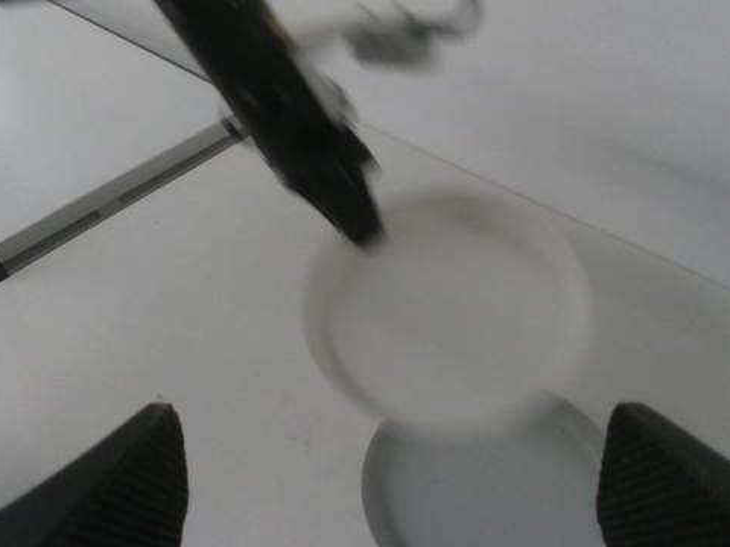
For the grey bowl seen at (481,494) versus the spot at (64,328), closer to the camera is the grey bowl seen at (481,494).
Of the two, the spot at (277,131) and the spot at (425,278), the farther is the spot at (425,278).
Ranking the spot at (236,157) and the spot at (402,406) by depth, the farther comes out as the spot at (236,157).
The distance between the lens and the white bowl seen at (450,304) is 632 mm.
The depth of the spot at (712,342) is 587 mm.
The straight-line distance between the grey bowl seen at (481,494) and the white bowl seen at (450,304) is 191 mm.
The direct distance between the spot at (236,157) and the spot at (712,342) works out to 552 mm.
